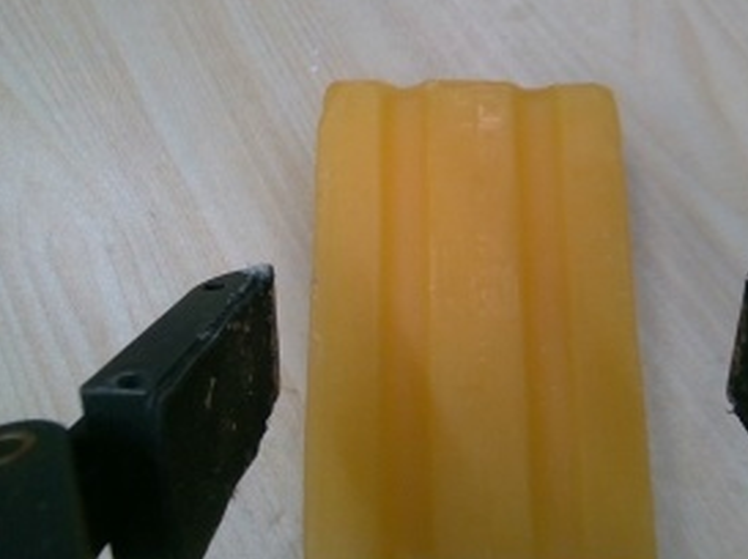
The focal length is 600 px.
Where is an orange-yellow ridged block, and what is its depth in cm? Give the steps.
Position in the image: (478, 448)
Opposite edges: (313, 328), (634, 328)
Size in the image = 634 - 313 = 321 px
Physical size ≈ 6.8 cm
Depth = focal length * physical size / size in the image = 600 * 6.8 / 321 = 12.7 cm
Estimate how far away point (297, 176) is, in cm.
16.4
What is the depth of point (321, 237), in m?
0.129
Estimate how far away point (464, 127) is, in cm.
13.6
